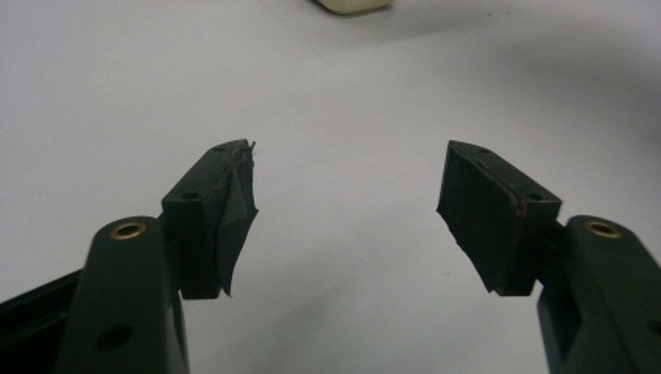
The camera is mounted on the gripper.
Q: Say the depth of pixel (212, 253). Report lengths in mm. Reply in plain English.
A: The estimated depth of pixel (212, 253) from the camera is 80 millimeters.
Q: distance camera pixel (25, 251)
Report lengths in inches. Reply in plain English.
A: Pixel (25, 251) has a depth from the camera of 5.3 inches.
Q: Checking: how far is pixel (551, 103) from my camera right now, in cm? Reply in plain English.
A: The camera is separated from pixel (551, 103) by 24.8 centimeters.
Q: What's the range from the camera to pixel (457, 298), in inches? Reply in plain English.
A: The camera sees pixel (457, 298) at a depth of 5.7 inches.
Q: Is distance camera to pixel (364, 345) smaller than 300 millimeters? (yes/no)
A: Yes.
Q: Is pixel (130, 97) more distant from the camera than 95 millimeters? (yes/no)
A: Yes.
